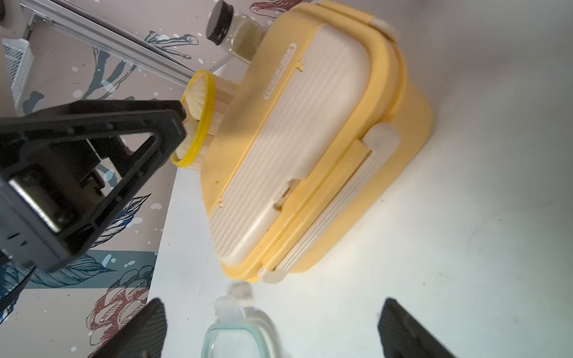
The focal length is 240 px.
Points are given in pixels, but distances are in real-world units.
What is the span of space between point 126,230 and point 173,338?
0.309 m

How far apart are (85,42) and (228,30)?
0.500 metres

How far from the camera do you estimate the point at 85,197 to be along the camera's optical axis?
0.120 metres

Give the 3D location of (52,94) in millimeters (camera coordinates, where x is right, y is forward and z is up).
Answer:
(-518, 501, 176)

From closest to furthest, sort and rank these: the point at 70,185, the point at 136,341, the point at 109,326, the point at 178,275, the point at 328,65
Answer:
the point at 136,341
the point at 70,185
the point at 328,65
the point at 178,275
the point at 109,326

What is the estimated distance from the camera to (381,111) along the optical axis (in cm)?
13.2

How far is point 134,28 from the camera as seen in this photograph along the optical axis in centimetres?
53.2

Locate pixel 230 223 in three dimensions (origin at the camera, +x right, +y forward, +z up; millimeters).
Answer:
(-44, 190, -32)

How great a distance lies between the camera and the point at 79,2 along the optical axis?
0.478 meters

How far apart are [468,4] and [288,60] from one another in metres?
0.132

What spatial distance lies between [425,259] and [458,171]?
0.187 feet

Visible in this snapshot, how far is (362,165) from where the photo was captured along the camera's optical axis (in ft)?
0.459

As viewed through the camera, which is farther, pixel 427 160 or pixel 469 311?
pixel 427 160

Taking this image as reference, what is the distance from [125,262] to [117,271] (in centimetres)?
2.5

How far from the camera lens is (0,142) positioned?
0.095 metres

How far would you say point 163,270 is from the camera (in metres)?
0.536

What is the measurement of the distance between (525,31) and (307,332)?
0.254 metres

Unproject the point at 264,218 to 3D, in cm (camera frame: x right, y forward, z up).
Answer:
(-1.5, 16.3, -2.4)

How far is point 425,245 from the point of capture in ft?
0.558

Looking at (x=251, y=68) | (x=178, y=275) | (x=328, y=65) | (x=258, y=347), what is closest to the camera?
(x=328, y=65)

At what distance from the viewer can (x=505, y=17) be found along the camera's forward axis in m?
0.162

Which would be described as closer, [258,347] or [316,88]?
[316,88]

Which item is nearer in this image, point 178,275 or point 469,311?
point 469,311
